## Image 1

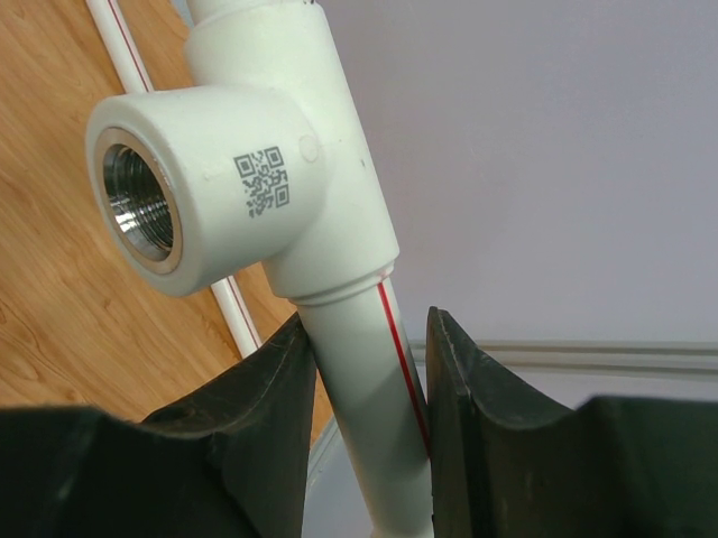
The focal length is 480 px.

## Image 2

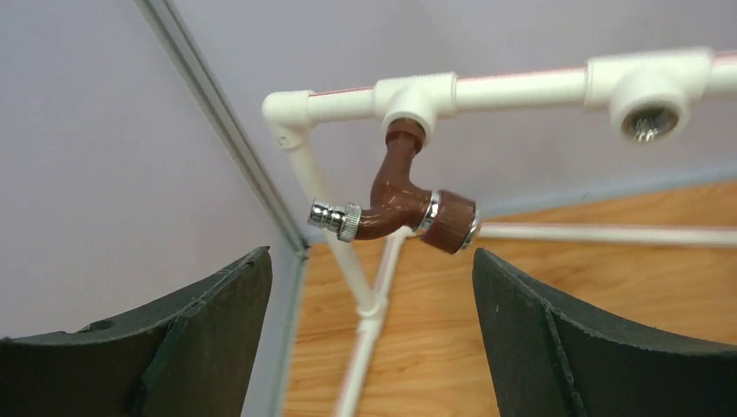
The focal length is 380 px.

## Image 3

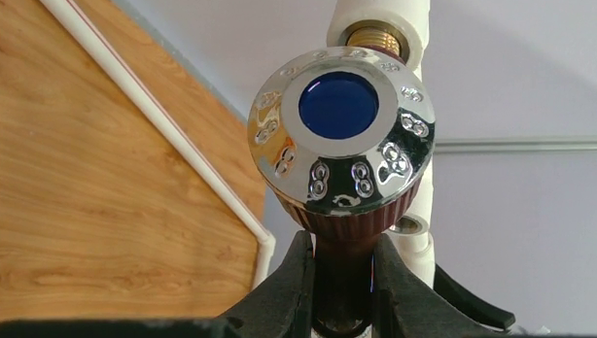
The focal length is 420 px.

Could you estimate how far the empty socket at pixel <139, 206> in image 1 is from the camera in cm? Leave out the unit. 10.0
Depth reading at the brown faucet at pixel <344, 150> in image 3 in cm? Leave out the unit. 9.0
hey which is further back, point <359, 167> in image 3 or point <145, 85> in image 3 point <145, 85> in image 3
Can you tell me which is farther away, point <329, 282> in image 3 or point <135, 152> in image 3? point <135, 152> in image 3
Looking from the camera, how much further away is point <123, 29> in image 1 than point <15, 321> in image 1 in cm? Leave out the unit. 6.3
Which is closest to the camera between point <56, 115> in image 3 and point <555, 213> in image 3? point <56, 115> in image 3
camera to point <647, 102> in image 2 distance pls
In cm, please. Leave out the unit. 20.6
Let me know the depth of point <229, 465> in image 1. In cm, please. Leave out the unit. 5.9
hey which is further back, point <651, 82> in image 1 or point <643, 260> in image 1 point <643, 260> in image 1
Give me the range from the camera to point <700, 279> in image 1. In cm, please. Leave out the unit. 46.6
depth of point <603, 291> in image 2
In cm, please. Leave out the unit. 53.7
